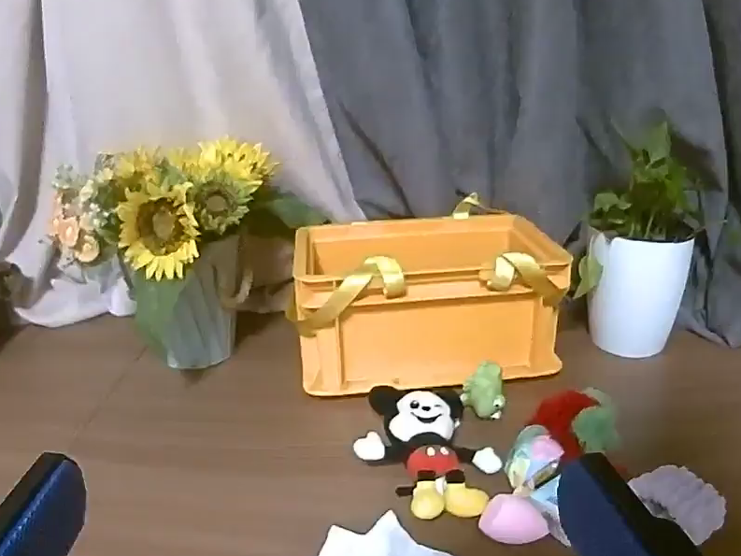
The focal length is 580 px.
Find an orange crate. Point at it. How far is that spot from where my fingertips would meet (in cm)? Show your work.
Where the fingertips would meet: pixel (319, 443), depth ≈ 13.1 cm
Orange crate: pixel (426, 327), depth ≈ 58.4 cm
Ahead = object depth - fingertip depth = 58.4 - 13.1 = 45.3 cm
Right of the fingertips ≈ 10.9 cm
Down from the fingertips ≈ 0.0 cm
Total distance = sqrt(ahead^2 + right^2 + down^2) = sqrt(45.3^2 + 10.9^2 + 0.0^2) = 46.6 cm
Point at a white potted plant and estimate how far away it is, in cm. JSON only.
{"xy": [636, 266], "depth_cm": 57.7}
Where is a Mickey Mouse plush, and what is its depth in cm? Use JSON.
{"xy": [426, 449], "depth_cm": 46.1}
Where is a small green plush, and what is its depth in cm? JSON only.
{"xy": [484, 388], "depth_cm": 54.1}
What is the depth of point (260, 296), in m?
0.834
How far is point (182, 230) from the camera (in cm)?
55.6
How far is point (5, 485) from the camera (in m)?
0.491
